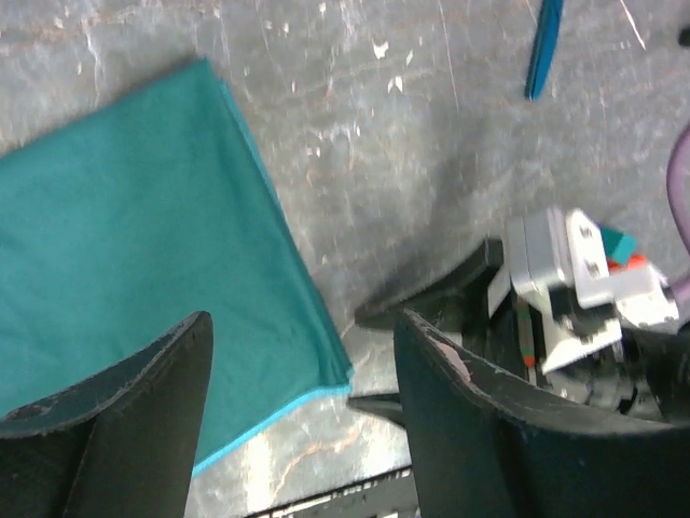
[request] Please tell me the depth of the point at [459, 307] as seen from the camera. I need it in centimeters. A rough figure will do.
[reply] 31
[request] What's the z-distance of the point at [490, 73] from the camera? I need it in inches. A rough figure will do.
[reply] 14
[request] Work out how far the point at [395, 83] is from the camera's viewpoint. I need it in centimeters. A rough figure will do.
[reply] 31
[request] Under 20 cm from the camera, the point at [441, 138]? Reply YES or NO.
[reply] NO.
